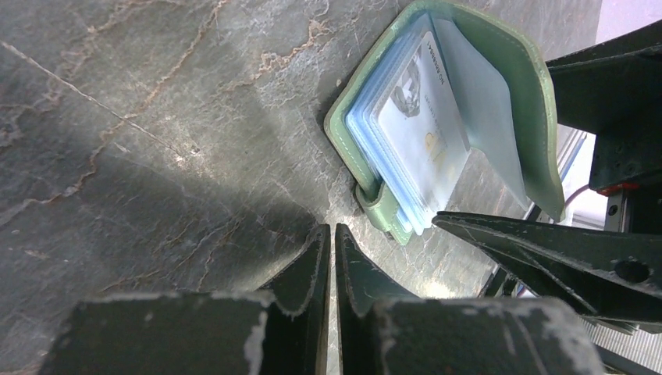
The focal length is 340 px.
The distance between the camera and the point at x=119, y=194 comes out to 0.090 meters.
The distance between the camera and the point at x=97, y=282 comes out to 0.091 meters.
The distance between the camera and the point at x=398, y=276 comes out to 0.218 meters.
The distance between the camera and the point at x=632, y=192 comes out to 0.165 meters.
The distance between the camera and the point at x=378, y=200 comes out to 0.155 meters.
